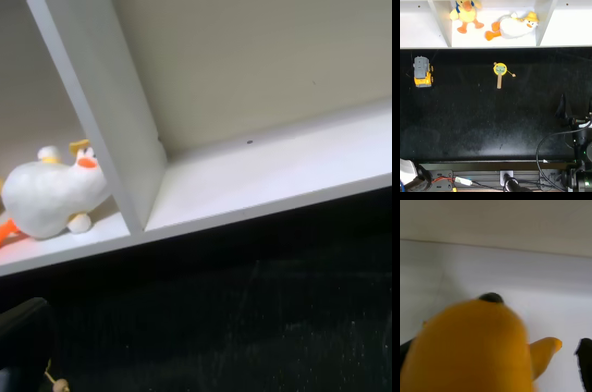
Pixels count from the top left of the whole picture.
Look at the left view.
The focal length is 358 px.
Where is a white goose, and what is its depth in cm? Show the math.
Location: (50, 195)
Endpoints: (26, 163), (43, 238)
Span in the image = √((43 − 26)² + (238 − 163)²) = 77 px
Physical span ≈ 7.4 cm
Depth = focal length × physical span / span in the image = 358 × 7.4 / 77 = 34.4 cm
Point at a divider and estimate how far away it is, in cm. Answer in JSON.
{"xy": [99, 109], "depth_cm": 29.2}
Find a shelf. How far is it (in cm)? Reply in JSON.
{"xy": [368, 152], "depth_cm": 34.4}
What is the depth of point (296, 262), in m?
0.37
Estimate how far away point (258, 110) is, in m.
0.48
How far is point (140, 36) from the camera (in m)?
0.42
